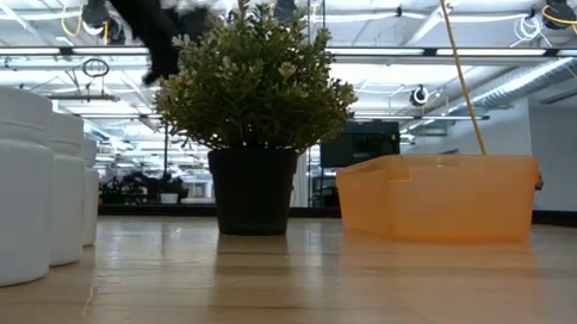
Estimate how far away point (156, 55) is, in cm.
54.1
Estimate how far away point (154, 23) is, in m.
0.52
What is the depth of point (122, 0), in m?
0.52
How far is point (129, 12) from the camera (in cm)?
52.1
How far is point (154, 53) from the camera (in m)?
0.54
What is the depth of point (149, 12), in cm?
52.1
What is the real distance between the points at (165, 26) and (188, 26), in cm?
7.0
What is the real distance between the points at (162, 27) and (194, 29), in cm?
7.4
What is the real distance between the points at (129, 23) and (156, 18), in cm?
4.0
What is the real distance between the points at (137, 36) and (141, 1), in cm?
4.6
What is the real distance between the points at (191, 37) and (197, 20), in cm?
2.6
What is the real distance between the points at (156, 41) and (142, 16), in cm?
3.6
